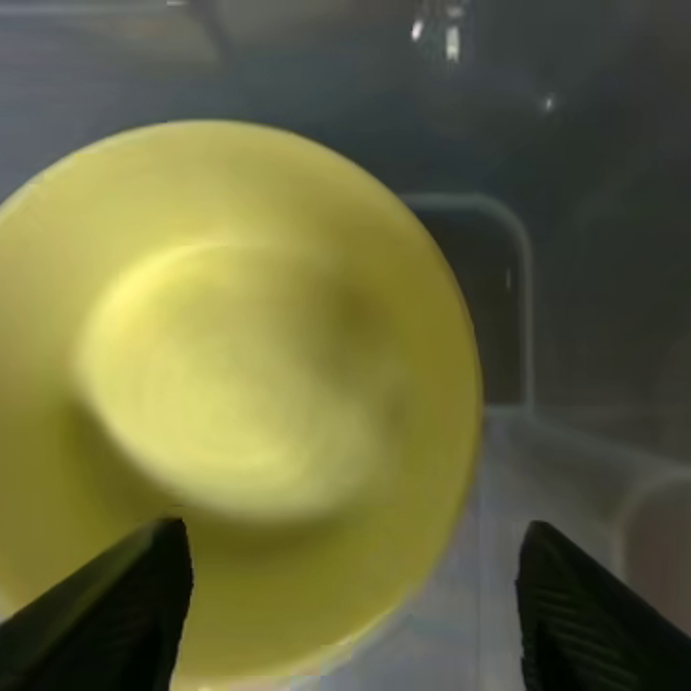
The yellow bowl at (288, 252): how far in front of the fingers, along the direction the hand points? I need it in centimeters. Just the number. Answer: 9.4
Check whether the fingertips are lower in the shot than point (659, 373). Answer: yes
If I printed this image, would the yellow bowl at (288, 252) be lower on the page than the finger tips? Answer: no
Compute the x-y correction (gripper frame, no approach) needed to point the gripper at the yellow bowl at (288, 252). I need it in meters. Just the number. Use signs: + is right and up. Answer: -0.016, 0.023
